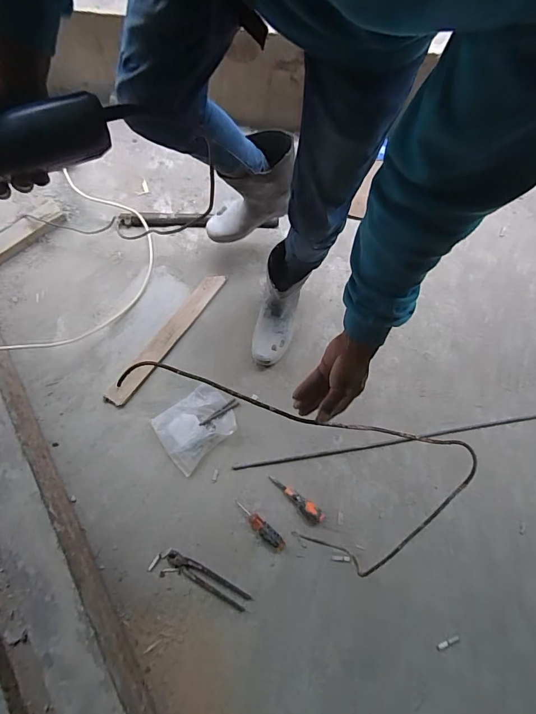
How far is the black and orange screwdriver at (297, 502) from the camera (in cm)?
97.2
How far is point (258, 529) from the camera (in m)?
0.943
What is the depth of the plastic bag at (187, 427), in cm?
103.0
